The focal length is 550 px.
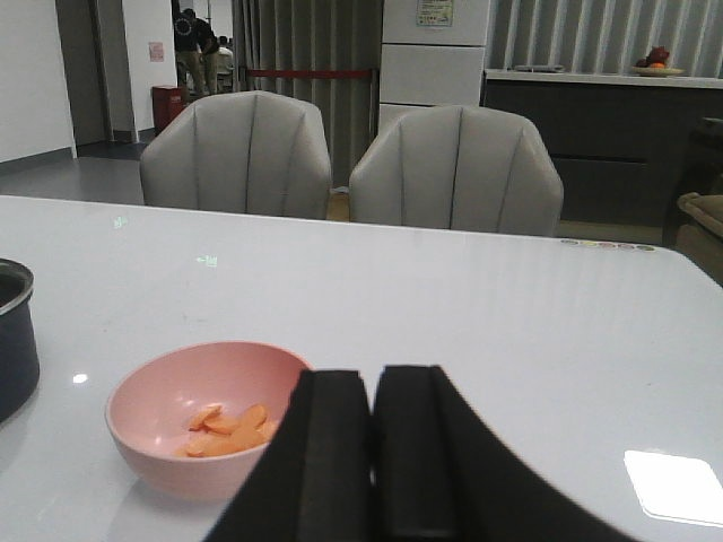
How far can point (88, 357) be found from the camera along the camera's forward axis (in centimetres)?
51.1

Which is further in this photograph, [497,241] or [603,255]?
[497,241]

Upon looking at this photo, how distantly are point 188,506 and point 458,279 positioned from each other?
1.501 ft

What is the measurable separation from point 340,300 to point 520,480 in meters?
0.572

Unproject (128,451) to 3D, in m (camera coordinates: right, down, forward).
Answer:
(-0.131, 0.110, 0.320)

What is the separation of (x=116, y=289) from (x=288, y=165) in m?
0.795

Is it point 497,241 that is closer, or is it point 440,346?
point 440,346

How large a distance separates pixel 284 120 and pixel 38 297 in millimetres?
892

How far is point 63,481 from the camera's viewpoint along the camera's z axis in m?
0.368

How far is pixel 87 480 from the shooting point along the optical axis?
37.0 cm

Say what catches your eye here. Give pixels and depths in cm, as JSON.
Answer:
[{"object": "bowl", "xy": [198, 418], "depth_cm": 40.9}, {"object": "ham", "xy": [226, 429], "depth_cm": 39.9}]

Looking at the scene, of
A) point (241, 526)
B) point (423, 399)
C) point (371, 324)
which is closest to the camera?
point (241, 526)

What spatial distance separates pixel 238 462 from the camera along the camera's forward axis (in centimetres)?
31.6

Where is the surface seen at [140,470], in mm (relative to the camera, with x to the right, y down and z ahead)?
(-127, 124, 327)

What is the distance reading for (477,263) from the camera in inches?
30.62

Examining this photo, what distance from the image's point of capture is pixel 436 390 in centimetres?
10.3

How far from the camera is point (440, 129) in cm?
134.0

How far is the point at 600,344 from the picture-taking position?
0.568 metres
